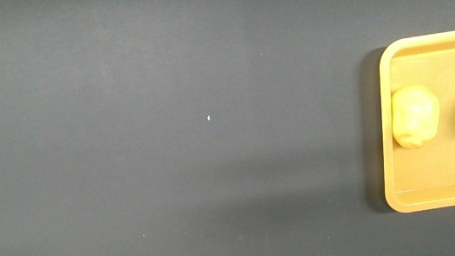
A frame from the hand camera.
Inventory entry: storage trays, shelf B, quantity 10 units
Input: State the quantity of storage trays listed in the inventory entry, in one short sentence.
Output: The entry lists 10 units of storage trays.
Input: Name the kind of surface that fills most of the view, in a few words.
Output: A plain dark grey surface
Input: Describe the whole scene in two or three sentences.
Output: A mostly bare dark grey surface fills the view, with a tiny white speck near the middle. At the right edge, a yellow-orange tray with rounded corners is partly in view, holding a rounded, lumpy yellow object.
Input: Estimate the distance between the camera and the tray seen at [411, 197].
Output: 21.1 inches
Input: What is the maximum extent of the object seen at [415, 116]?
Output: 3.5 inches
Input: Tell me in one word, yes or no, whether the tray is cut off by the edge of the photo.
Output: Yes
